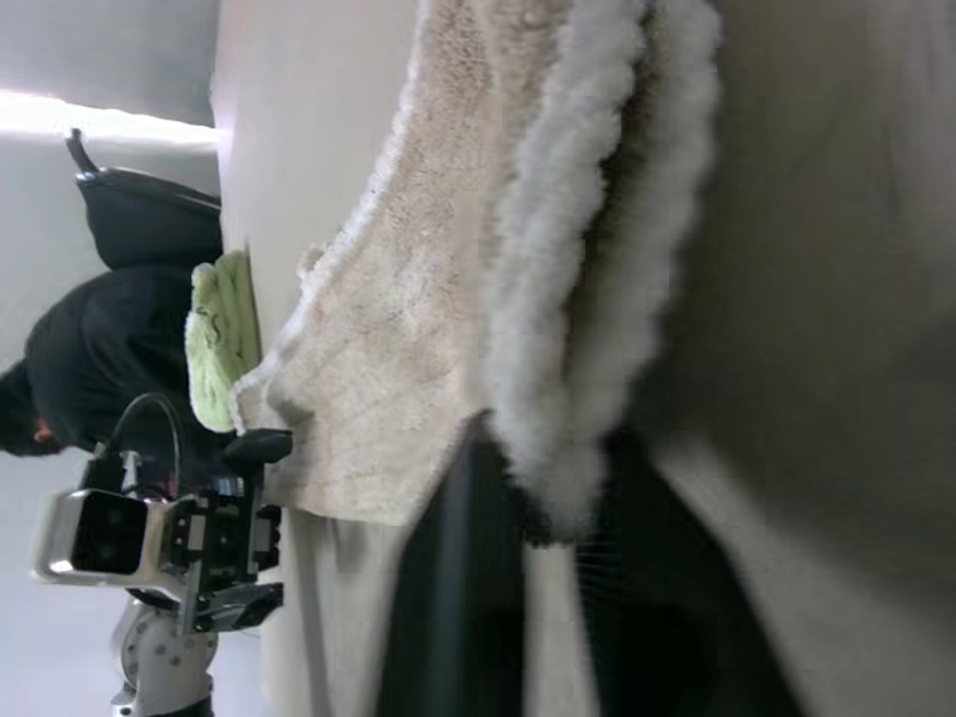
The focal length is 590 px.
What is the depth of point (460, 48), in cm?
12.6
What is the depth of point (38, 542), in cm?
29.2
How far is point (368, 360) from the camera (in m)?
0.202
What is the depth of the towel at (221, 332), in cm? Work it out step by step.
Real size ≈ 14.9 cm
Endpoints: (215, 265), (230, 430)
Size in pixels = √((230 - 215)² + (430 - 265)²) = 166 px
Depth = focal length · real size / size in pixels = 590 · 14.9 / 166 = 53.0 cm
